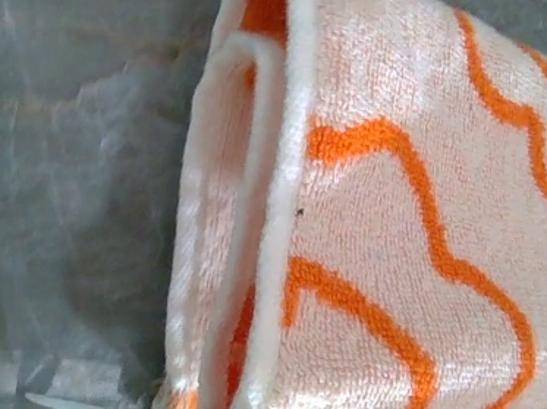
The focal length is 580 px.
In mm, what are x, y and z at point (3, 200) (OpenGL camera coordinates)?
(-57, 1, -119)

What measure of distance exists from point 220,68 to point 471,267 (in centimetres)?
7.5

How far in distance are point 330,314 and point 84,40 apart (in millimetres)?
77

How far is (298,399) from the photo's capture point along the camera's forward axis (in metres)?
0.101

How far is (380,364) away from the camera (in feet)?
0.372

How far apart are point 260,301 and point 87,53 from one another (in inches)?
2.65

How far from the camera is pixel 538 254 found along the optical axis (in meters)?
0.161

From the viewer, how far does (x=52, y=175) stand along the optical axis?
123mm

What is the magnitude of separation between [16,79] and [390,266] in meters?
0.087

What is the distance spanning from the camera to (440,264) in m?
0.135

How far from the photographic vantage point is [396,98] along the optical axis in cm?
13.1

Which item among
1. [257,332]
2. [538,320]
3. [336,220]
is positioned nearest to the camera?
[257,332]

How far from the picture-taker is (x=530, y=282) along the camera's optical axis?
0.154 meters

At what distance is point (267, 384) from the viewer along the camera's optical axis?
94 millimetres

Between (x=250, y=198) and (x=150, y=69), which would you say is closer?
(x=250, y=198)

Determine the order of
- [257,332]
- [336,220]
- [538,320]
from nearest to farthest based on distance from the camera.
[257,332], [336,220], [538,320]

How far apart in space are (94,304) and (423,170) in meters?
0.083

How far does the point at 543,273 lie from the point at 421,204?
49 mm

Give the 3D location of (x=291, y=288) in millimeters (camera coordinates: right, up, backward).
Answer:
(3, -16, -107)

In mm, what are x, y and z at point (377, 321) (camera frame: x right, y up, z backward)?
(21, -24, -117)

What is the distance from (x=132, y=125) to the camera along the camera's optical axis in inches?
5.16

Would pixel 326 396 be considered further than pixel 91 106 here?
No

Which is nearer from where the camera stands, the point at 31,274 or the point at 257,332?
the point at 257,332
